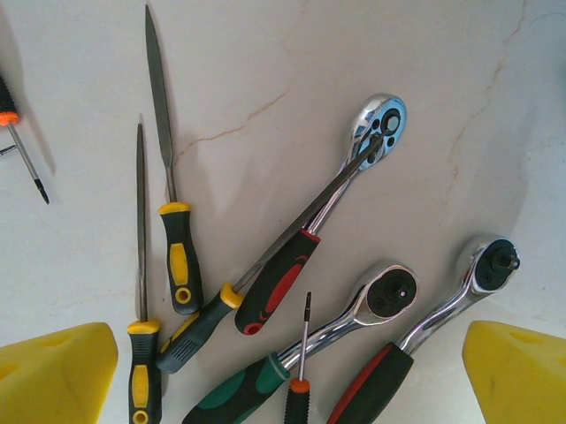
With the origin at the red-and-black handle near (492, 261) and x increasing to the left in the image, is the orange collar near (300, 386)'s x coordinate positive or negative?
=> positive
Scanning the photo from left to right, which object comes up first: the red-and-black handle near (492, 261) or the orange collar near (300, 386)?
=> the orange collar
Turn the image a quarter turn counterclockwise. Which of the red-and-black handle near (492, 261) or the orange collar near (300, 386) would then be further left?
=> the red-and-black handle
